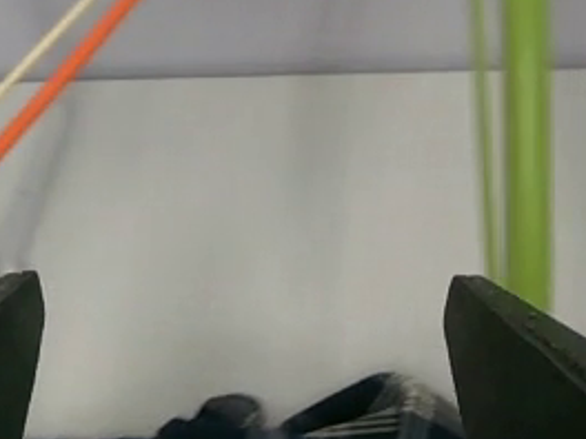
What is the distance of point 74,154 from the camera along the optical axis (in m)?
0.775

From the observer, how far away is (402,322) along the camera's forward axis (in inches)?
26.17

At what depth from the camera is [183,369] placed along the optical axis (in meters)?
0.667

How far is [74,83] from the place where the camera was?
2.678 feet

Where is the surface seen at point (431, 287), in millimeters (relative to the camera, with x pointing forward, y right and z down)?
(676, 105, 50)

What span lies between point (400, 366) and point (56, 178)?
1.113 feet

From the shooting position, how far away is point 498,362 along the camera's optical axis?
12.6cm

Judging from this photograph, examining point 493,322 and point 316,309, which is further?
point 316,309

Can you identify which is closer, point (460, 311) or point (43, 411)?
point (460, 311)

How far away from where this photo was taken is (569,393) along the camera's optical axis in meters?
0.101

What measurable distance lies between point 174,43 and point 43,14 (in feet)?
0.379

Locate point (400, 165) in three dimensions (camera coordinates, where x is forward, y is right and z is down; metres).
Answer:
(0.729, 0.089, -0.046)

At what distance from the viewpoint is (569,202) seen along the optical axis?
69.4 cm

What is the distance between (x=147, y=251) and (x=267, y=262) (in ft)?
0.330

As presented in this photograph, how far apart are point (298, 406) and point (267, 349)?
50 millimetres

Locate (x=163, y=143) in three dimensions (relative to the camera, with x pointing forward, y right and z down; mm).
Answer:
(769, -114, -68)

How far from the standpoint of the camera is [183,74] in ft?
2.635

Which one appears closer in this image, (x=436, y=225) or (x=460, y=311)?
(x=460, y=311)

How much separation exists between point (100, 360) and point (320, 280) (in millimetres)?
181

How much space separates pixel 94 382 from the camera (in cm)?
66.9

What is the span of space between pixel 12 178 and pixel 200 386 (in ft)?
0.861
